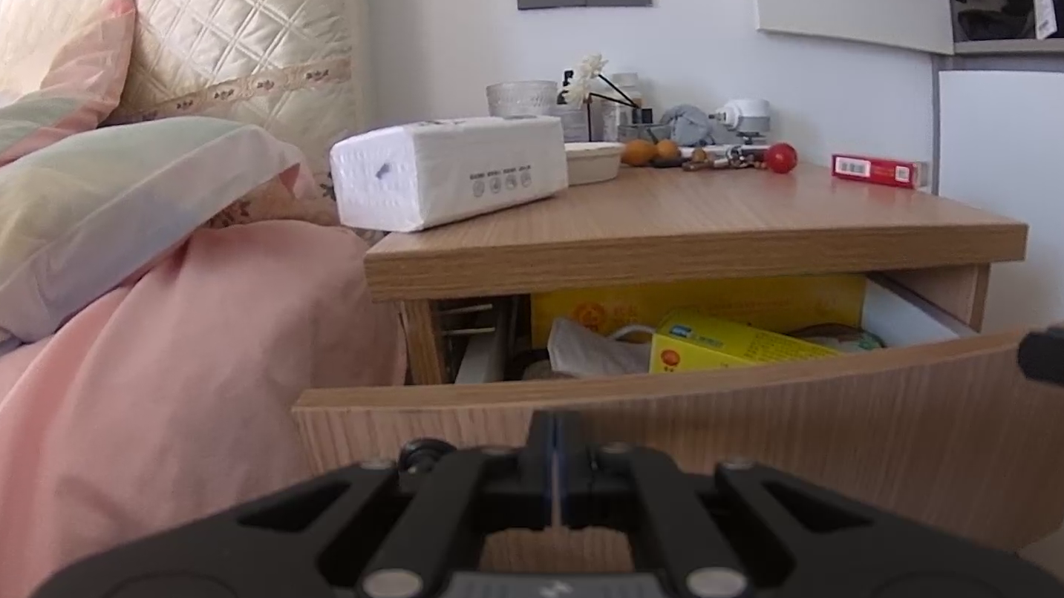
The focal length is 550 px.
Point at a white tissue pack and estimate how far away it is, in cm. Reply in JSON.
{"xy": [413, 174], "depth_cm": 27.7}
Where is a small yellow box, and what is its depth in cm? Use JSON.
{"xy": [689, 341], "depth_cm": 29.6}
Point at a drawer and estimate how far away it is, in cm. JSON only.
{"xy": [932, 429], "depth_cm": 16.3}
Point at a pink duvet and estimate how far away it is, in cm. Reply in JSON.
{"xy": [145, 418], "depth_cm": 18.3}
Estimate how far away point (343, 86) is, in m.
0.525
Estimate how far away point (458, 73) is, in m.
0.636
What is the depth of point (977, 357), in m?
0.157
